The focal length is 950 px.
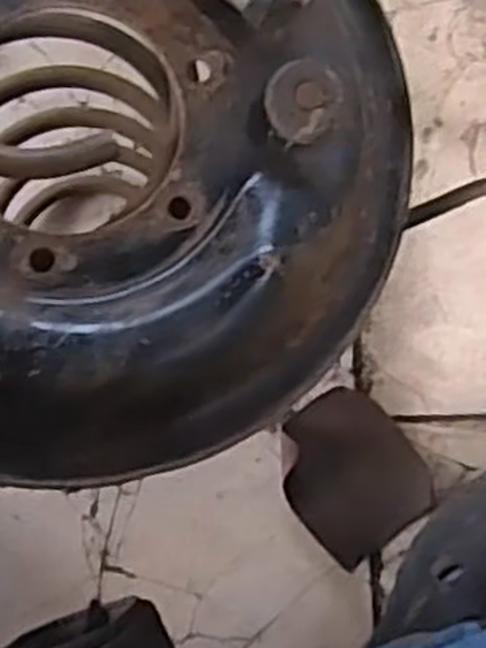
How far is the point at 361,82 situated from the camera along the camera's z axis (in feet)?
1.305

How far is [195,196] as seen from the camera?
1.211 feet

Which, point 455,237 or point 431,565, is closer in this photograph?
point 431,565

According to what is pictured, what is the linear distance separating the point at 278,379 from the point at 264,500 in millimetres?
290

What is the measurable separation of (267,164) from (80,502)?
13.75 inches

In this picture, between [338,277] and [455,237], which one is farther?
[455,237]

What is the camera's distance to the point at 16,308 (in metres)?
0.346

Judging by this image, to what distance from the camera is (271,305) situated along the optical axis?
1.195 ft

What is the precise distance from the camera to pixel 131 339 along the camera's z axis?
0.343m

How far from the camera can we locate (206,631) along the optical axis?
0.648m

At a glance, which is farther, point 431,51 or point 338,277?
point 431,51

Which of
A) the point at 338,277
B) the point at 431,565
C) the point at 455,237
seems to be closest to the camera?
the point at 338,277

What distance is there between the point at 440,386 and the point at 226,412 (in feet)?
1.093

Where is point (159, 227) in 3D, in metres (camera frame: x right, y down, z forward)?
(-0.033, -0.037, 0.365)

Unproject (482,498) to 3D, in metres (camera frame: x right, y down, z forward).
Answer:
(0.150, 0.109, 0.636)

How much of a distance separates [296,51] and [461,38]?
0.350 meters

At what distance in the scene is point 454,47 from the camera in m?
0.696

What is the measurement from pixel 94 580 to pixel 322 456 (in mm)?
172

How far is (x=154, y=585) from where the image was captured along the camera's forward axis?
2.131 feet

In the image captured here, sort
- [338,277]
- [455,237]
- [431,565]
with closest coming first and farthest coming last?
1. [338,277]
2. [431,565]
3. [455,237]

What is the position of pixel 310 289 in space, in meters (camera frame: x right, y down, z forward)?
(0.026, -0.014, 0.378)

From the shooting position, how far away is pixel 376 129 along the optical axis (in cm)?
39.6

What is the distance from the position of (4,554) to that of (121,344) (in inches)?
13.84
